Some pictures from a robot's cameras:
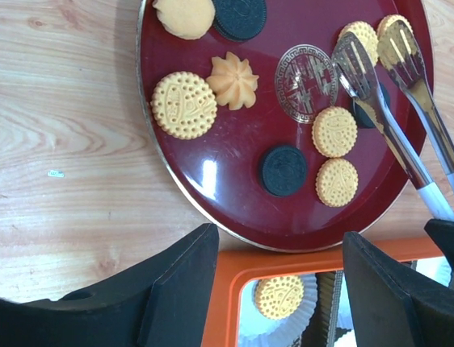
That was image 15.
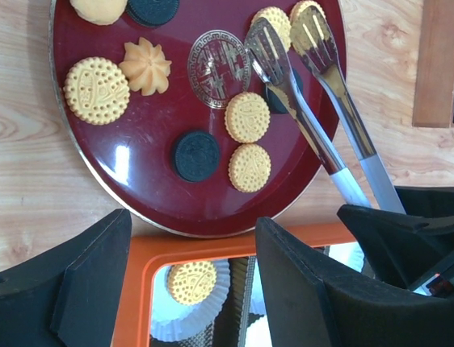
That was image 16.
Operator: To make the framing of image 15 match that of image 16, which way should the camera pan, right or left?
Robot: right
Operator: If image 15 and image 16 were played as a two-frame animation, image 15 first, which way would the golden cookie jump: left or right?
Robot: left
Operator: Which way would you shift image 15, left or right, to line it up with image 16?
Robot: left
